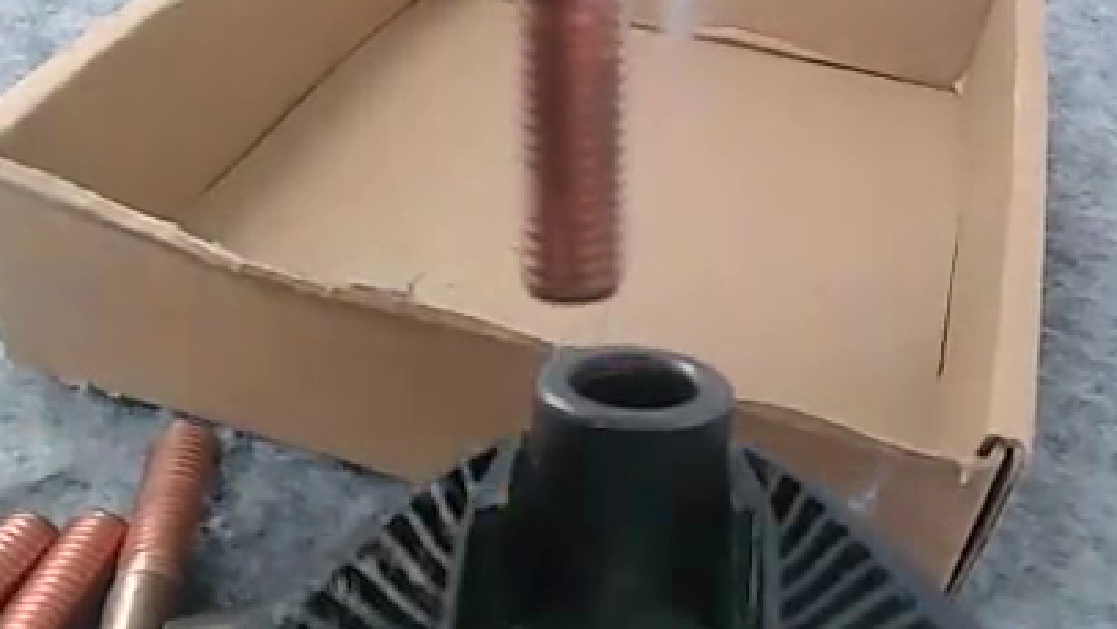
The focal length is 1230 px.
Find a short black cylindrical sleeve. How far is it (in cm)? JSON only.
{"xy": [618, 589], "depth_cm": 11.2}
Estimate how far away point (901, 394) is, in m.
0.217
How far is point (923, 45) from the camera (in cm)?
29.8
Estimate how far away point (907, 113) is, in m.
0.289
